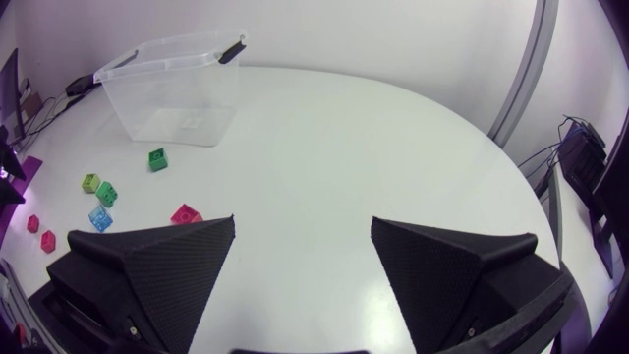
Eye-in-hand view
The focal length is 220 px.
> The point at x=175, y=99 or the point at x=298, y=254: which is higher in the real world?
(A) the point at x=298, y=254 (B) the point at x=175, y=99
B
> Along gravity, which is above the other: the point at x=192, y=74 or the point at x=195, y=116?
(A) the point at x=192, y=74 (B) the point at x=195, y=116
A
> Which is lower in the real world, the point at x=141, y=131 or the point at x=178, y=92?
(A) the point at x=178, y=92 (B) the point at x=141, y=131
B
